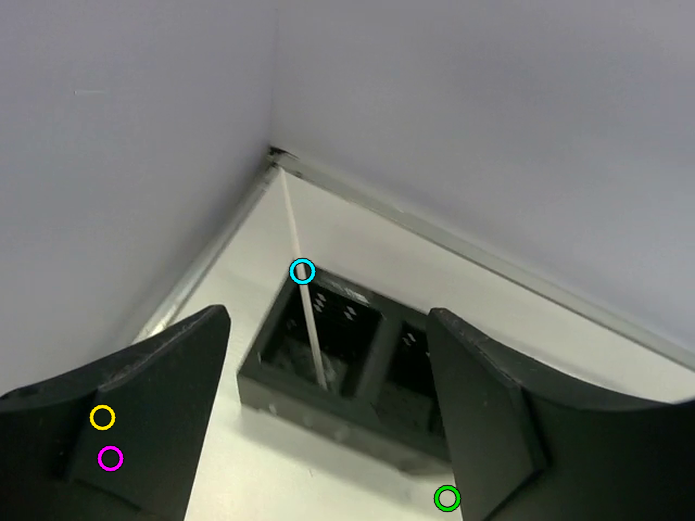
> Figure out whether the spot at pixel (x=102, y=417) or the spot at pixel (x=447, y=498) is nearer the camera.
the spot at pixel (x=102, y=417)
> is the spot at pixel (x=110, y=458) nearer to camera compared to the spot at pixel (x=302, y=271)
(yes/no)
yes
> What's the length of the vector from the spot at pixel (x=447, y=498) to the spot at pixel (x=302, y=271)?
26.5 centimetres
